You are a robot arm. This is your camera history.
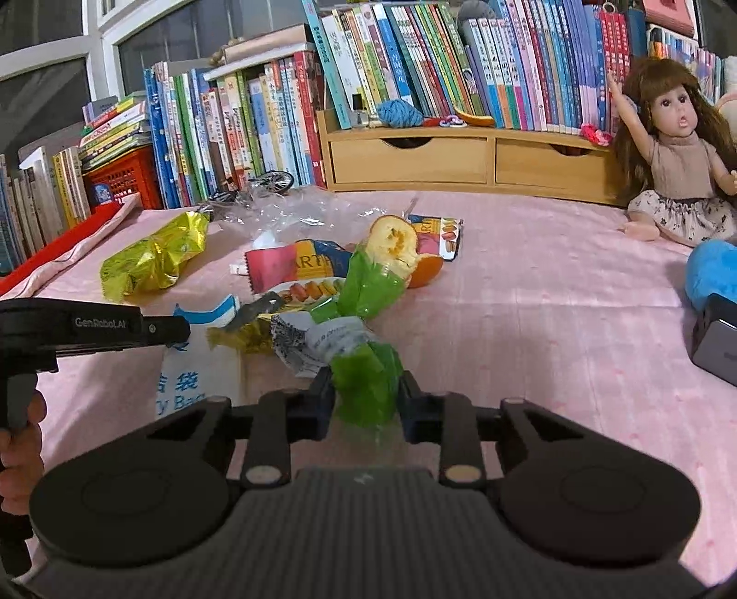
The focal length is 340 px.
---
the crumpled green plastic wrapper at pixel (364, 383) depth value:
0.124 m
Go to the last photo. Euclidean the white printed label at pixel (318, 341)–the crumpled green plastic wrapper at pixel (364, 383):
0.030 m
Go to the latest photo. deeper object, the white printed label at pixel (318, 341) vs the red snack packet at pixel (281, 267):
The red snack packet
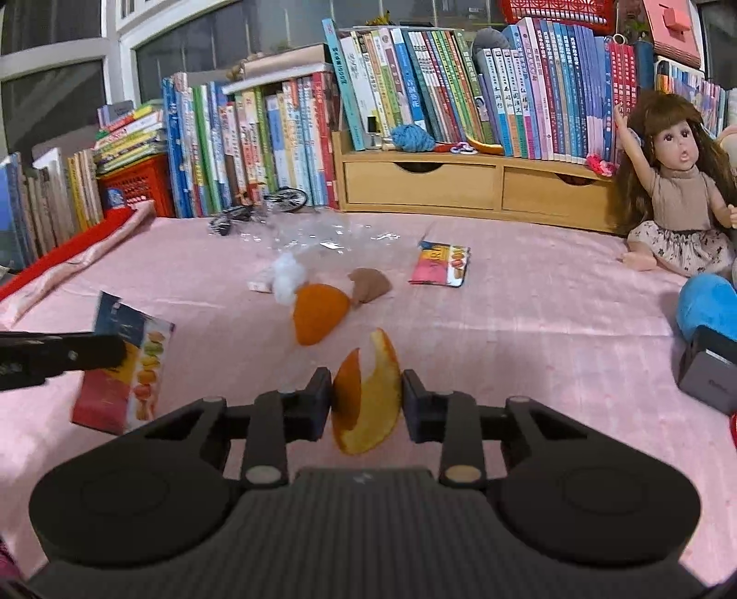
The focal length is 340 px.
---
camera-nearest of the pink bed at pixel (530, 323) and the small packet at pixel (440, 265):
The pink bed
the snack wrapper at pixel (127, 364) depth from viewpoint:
0.170 m
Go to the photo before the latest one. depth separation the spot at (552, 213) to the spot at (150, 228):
0.134 m
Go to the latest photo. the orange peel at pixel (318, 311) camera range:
0.270 m
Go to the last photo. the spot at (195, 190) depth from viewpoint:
0.606 m
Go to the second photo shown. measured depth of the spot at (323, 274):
0.312 m
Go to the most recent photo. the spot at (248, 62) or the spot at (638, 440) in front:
The spot at (638, 440)
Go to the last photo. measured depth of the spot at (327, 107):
0.480 m
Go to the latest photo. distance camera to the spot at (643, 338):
0.220 m
